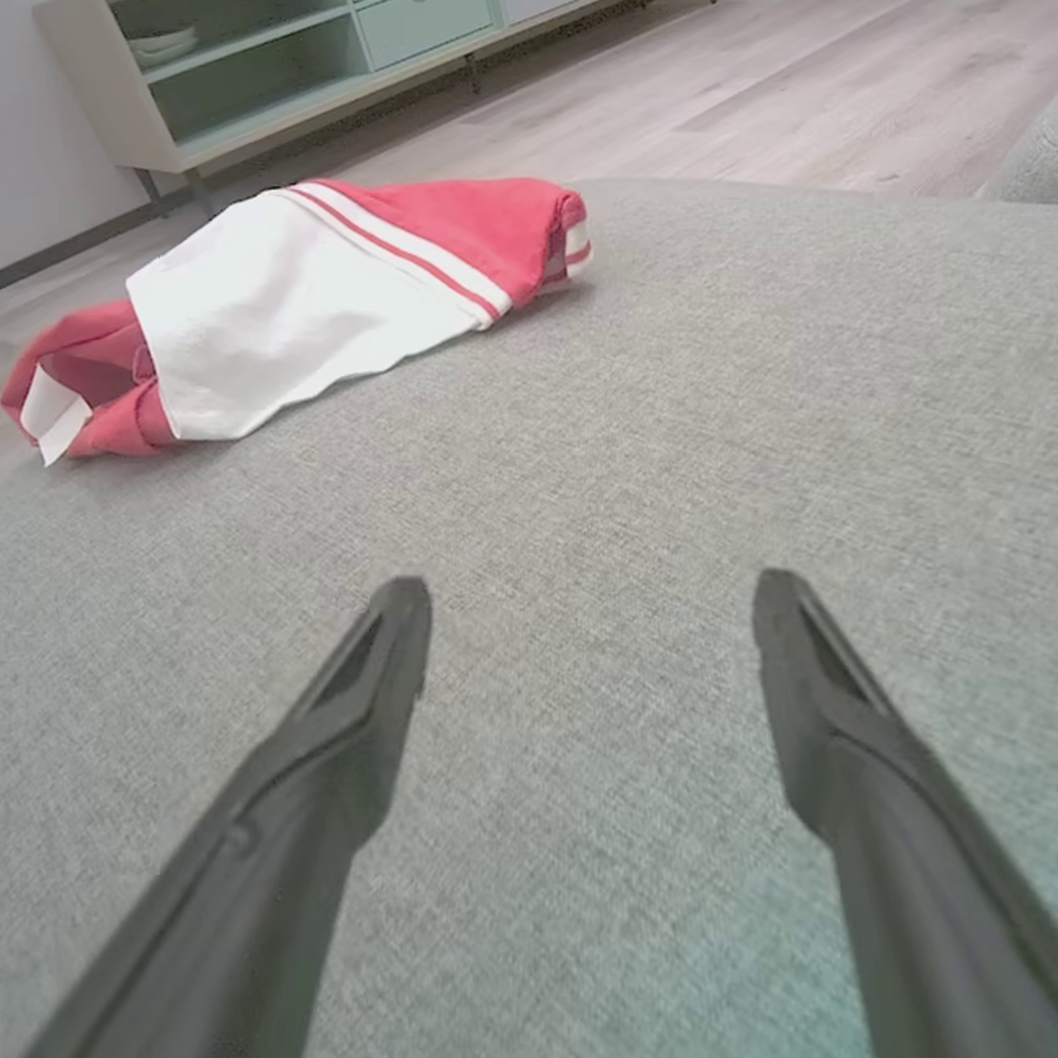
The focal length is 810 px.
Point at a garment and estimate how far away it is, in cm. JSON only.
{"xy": [336, 275], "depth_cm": 31.9}
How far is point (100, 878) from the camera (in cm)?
16.5
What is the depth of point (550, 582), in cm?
18.8
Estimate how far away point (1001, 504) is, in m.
0.17
